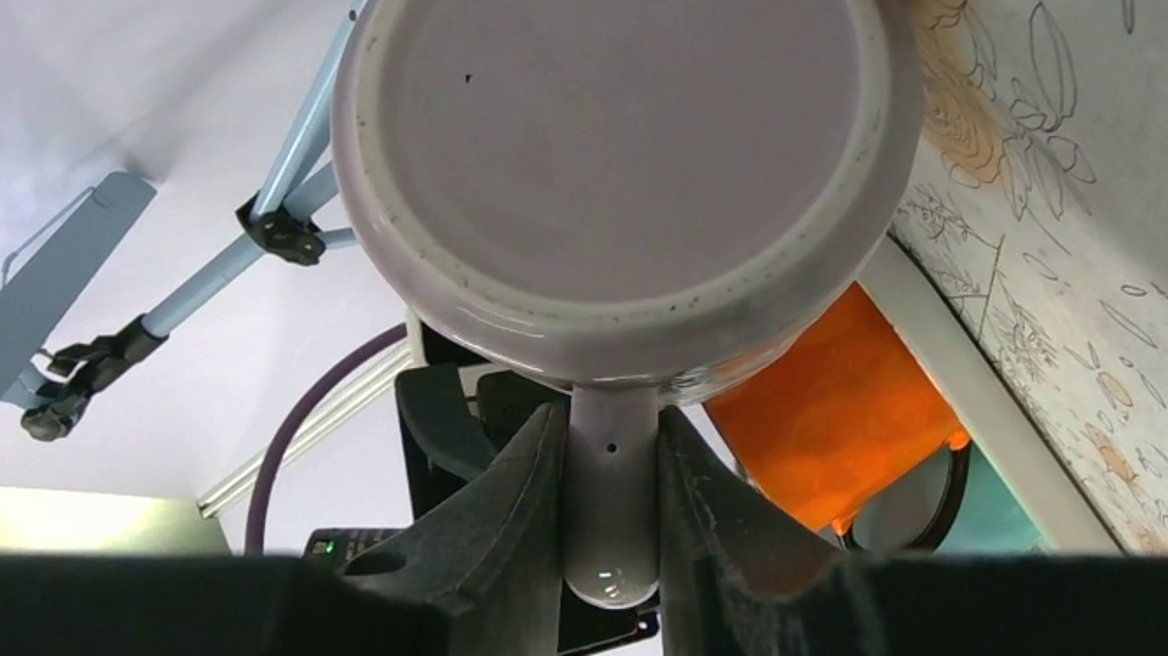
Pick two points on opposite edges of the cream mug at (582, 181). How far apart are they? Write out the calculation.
Physical size ~ 9.4 cm
Opposite edges: (353, 34), (807, 325)
Size in pixels = sqrt((807 - 353)**2 + (325 - 34)**2) = 539 px
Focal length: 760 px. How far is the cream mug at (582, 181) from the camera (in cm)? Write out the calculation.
Distance from the camera = focal length * physical size / size in pixels = 760 * 9.4 / 539 = 13.3 cm
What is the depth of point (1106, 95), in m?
0.096
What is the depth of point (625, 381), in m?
0.125
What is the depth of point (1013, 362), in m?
0.229
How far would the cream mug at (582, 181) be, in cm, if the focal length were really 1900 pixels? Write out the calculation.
Distance from the camera = focal length * physical size / size in pixels = 1900 * 9.4 / 539 = 33.1 cm
